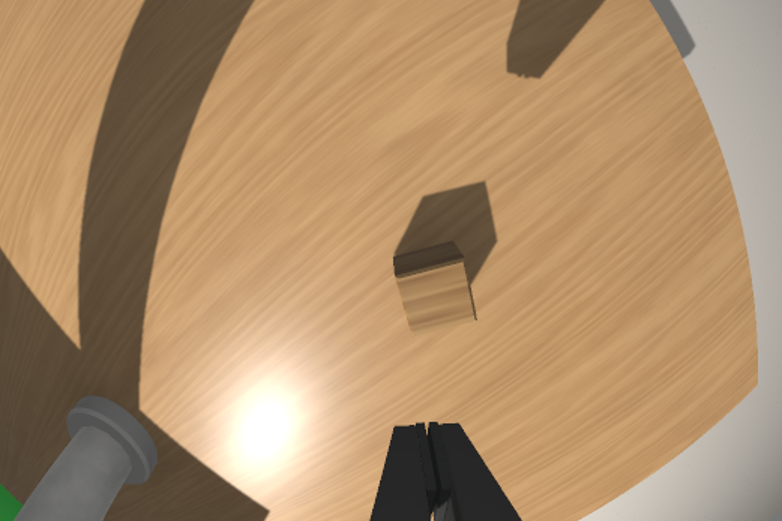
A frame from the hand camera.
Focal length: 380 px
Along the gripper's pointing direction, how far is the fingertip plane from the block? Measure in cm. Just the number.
8.2

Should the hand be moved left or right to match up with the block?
right

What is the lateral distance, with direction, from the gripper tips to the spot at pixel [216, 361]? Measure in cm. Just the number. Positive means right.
-11.3

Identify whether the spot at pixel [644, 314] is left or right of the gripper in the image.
right

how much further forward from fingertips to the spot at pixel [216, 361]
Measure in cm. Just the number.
11.9

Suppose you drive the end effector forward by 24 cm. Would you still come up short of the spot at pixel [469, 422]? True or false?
false

